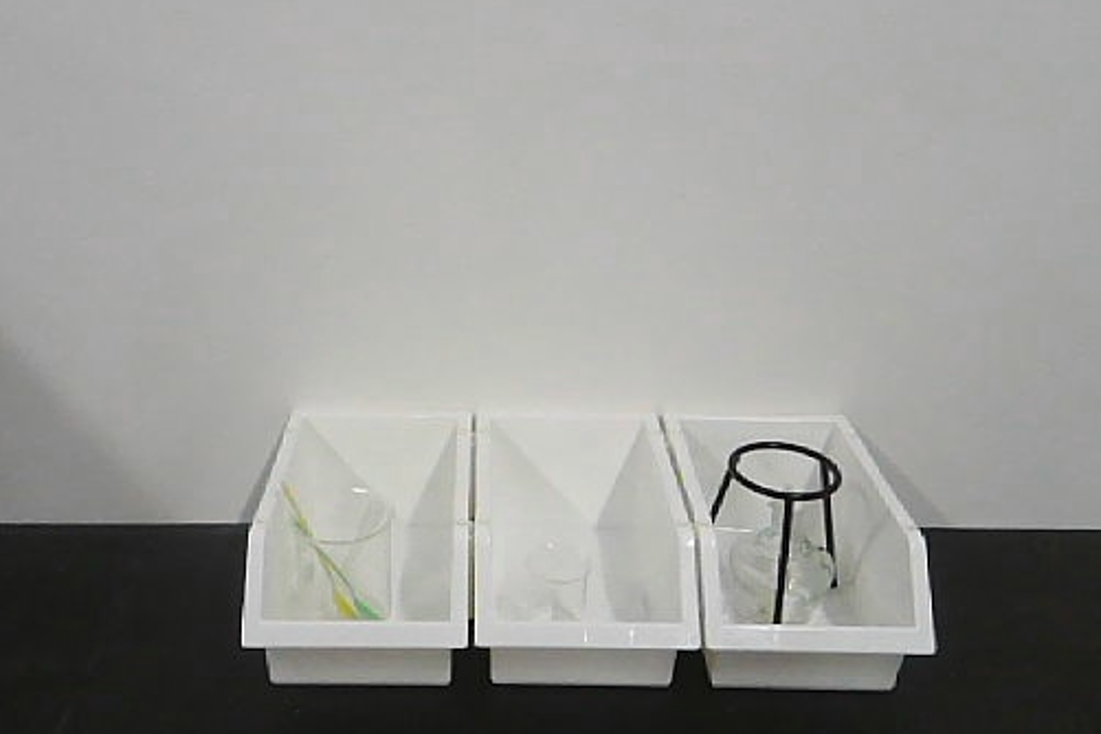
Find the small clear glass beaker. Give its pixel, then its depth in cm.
(554, 583), 86.6 cm
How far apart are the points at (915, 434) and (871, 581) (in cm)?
17.9
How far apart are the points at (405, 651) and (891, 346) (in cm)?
47.7
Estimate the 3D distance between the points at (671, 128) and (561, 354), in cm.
20.1
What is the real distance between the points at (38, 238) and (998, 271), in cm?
77.3
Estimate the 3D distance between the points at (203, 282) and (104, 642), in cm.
29.1
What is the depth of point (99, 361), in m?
0.907
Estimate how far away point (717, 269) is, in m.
0.867
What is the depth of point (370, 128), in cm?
82.5
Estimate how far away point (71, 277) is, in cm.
87.8
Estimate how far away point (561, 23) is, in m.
0.793
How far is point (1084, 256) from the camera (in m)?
0.861
